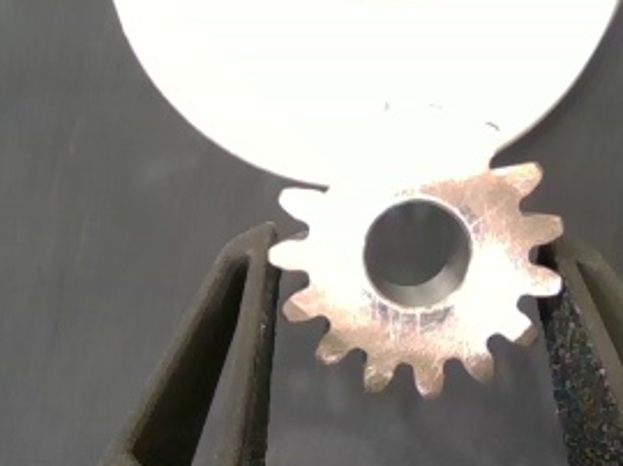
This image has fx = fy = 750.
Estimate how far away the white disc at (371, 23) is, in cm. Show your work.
Real size ≈ 12.7 cm
Edges: (123, 23), (608, 23)
Size in the image = 608 - 123 = 485 px
Depth = focal length × real size / size in the image = 750 × 12.7 / 485 = 19.6 cm
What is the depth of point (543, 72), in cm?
19.6
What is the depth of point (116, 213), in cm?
19.9
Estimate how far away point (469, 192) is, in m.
0.107
